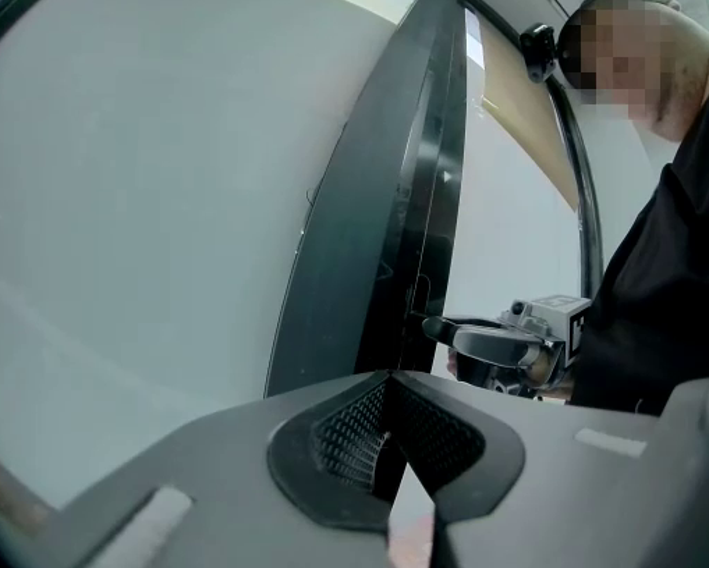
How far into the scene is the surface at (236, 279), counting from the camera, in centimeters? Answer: 22.8 centimeters.
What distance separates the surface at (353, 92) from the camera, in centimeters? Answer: 25.9 centimeters.
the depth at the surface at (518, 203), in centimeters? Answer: 36.1 centimeters.
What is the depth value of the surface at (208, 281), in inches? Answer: 8.6 inches.
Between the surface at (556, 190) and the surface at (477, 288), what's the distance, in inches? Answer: 21.4 inches.
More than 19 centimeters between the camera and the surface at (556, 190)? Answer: Yes.
